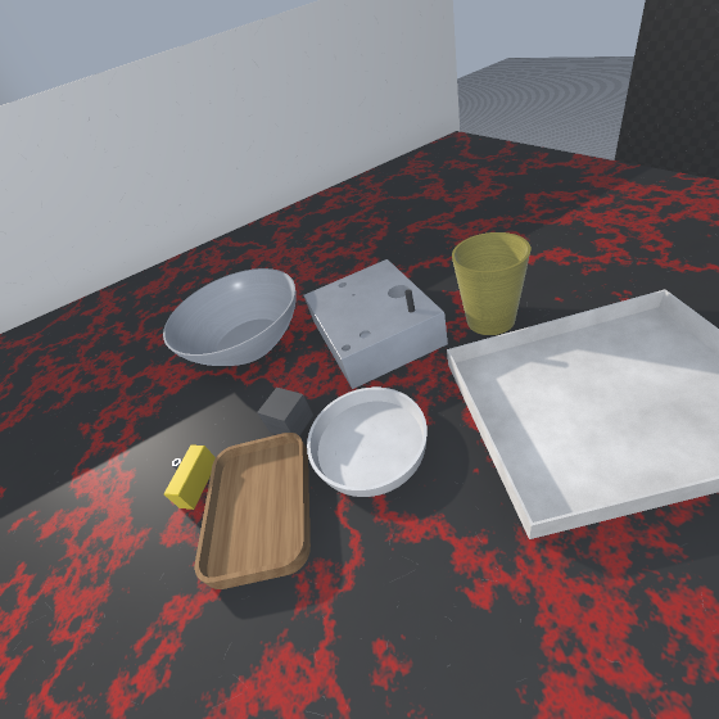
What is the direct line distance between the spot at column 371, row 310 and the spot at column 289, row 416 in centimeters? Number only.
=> 17
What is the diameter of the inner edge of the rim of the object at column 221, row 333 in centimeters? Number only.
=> 19
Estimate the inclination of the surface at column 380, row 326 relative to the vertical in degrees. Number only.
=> 90
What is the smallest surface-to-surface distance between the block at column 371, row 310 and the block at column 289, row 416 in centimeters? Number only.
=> 6
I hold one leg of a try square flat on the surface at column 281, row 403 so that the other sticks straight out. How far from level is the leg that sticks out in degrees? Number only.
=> 90
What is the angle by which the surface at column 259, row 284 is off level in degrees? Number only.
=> 60
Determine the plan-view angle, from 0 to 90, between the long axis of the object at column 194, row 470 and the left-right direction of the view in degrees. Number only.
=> 79
